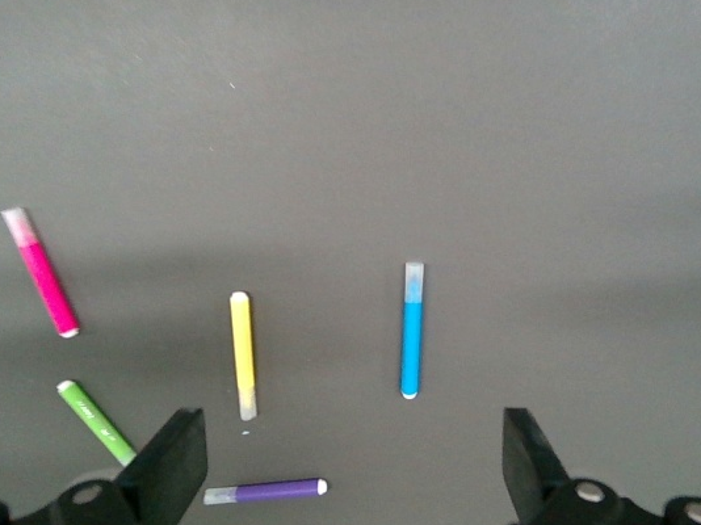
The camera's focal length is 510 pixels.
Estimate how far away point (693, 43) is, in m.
0.386
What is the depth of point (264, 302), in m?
0.477
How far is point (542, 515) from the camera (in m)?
0.100
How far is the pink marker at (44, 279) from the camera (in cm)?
48.1
